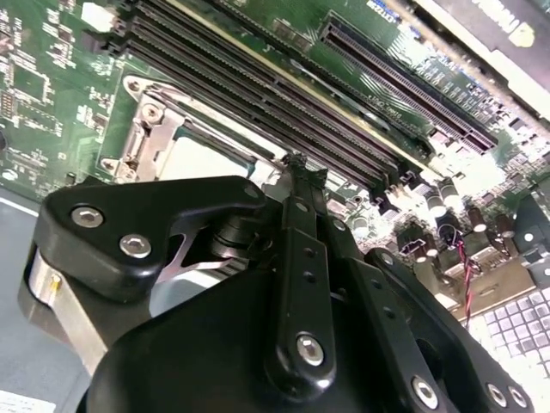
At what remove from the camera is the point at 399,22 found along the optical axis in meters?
0.126

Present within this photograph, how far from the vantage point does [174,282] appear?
0.242 meters

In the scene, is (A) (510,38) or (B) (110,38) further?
(B) (110,38)

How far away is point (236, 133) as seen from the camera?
165mm

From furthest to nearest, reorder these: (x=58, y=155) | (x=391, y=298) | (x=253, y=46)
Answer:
(x=58, y=155) > (x=253, y=46) > (x=391, y=298)

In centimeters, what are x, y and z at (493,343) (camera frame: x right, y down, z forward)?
(11.2, 7.1, 17.2)

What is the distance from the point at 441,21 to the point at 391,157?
0.101 meters

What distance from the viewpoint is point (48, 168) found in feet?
0.651

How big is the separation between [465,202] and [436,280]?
49 mm

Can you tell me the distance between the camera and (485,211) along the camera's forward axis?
7.14 inches

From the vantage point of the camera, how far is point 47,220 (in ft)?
0.224

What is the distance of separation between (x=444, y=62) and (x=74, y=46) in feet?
0.509

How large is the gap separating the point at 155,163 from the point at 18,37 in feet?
0.255

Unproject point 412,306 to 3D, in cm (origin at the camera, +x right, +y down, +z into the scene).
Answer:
(4.1, 3.0, 10.1)

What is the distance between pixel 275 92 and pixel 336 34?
0.037m

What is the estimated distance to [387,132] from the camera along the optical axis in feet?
0.479

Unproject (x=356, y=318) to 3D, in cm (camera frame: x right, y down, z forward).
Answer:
(2.0, 2.8, 8.3)

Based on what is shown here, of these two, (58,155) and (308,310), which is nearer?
(308,310)

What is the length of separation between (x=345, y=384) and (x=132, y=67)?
14.8 centimetres

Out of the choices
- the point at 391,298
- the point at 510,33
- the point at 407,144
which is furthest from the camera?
the point at 407,144

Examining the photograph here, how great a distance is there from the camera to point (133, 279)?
68 millimetres

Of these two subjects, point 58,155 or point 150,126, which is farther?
point 58,155

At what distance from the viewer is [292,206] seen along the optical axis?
0.377ft
